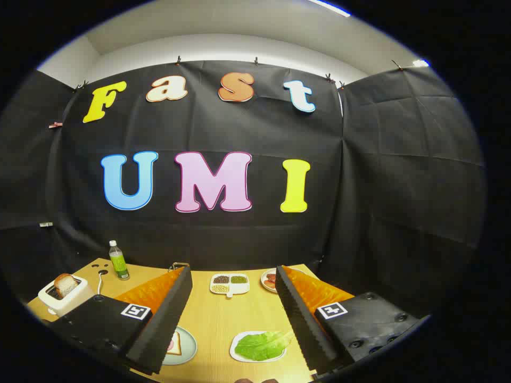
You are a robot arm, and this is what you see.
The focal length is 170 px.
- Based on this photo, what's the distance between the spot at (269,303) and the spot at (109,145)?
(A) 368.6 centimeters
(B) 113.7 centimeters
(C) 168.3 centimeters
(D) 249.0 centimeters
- B
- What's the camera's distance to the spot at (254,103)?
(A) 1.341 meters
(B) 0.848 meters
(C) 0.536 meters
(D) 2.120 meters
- B
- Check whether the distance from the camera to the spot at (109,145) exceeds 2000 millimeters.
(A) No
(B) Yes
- A
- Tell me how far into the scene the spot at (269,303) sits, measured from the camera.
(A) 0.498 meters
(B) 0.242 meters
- A
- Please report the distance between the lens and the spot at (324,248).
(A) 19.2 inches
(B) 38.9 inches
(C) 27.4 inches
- B
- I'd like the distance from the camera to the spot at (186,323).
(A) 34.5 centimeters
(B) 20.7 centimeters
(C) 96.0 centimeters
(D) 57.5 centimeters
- A
